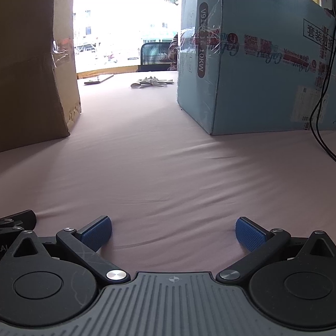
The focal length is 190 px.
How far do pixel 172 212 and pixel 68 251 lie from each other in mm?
107

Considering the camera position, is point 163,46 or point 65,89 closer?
point 65,89

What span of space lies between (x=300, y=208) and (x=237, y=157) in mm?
105

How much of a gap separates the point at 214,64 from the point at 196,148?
0.397 feet

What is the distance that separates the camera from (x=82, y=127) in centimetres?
31.8

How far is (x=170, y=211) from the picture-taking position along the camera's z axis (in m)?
0.167

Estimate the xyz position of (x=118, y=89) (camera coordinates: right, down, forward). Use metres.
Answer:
(-0.153, -0.242, 0.550)

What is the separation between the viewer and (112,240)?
14.1 cm

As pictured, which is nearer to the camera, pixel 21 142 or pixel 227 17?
pixel 227 17

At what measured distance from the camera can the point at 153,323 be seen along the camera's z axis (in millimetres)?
36

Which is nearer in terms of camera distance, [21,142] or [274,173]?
[274,173]

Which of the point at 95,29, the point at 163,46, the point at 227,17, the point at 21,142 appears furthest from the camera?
the point at 95,29

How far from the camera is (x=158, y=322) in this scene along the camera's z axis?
37 millimetres

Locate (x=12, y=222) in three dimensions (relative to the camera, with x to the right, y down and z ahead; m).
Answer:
(-0.105, 0.035, 0.095)

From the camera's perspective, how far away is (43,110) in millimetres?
248

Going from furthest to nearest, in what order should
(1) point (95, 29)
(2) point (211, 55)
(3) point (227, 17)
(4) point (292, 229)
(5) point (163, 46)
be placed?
(1) point (95, 29)
(5) point (163, 46)
(2) point (211, 55)
(3) point (227, 17)
(4) point (292, 229)

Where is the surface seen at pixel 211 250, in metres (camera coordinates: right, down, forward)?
(0.033, 0.062, 0.135)

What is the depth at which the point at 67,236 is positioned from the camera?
8.0cm

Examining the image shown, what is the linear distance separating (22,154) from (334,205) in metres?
0.447

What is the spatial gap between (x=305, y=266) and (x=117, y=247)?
12.6 cm

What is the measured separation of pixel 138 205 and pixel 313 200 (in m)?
0.192

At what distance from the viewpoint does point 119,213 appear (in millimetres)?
165

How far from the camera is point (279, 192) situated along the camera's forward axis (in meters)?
0.184
